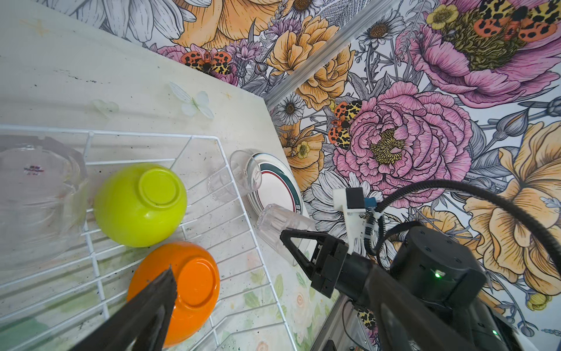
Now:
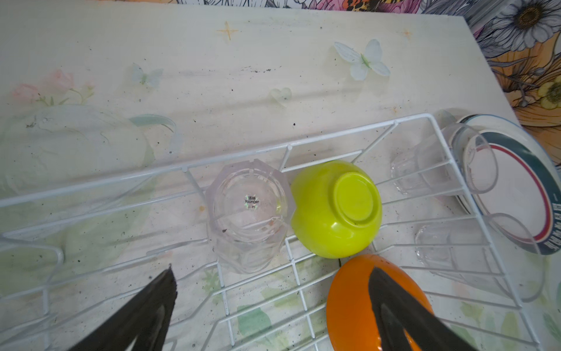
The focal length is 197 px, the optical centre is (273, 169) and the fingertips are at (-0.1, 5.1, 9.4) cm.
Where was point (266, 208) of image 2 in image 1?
[51, 177]
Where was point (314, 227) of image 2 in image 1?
[119, 213]
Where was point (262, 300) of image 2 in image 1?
[42, 309]
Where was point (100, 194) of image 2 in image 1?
out of view
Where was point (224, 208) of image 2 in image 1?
out of view
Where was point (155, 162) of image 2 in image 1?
out of view
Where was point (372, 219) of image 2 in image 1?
[173, 202]
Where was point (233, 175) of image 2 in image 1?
[12, 145]
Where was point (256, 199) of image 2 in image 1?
[40, 169]
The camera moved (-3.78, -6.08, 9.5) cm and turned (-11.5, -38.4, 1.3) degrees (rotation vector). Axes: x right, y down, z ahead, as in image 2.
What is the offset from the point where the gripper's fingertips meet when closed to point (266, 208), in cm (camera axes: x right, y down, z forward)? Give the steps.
In image 1: (51, 177)
Lens distortion: small
Without the rotation = (51, 177) rotated by (11.5, 38.4, -1.3) degrees = (237, 142)
Shift in y = 142 − 208 = -66 px
Pixels from centre = 142 − 169 = -27 px
Depth = (focal length × move down − pixels from centre × move ahead) ÷ shift = (197 × (-6.08) − (-27) × 9.5) ÷ (-66) = (-1197.76 − (-256.5)) ÷ (-66) = -941.26 ÷ (-66) = 14.3 cm
Right of the camera = (x − centre x) × depth ÷ focal length = (266 − 273) × 14.3 ÷ 197 = -0.5 cm
Down from the camera = (y − centre y) × depth ÷ focal length = (208 − 169) × 14.3 ÷ 197 = 2.8 cm
From the fingertips = (right, down, depth) − fingertips = (-0.5, 2.8, 14.3) − (-0.1, 5.1, 9.4) = (-0.4, -2.3, 4.9) cm
Would the fingertips close on that exact spot? no
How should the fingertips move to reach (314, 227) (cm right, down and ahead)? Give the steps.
In image 1: (119, 213)
Lens distortion: small
Without the rotation = (119, 213) rotated by (11.5, 38.4, -1.3) degrees = (276, 168)
Shift in y = 168 − 227 = -59 px
Pixels from centre = 168 − 169 = -1 px
Depth = (focal length × move down − pixels from centre × move ahead) ÷ shift = (197 × (-6.08) − (-1) × 9.5) ÷ (-59) = (-1197.76 − (-9.5)) ÷ (-59) = -1188.26 ÷ (-59) = 20.1 cm
Right of the camera ≈ 4.2 cm
Down from the camera ≈ 5.6 cm
From the fingertips = (right, down, depth) − fingertips = (4.2, 5.6, 20.1) − (-0.1, 5.1, 9.4) = (4.3, 0.5, 10.7) cm
Would the fingertips close on that exact spot? no
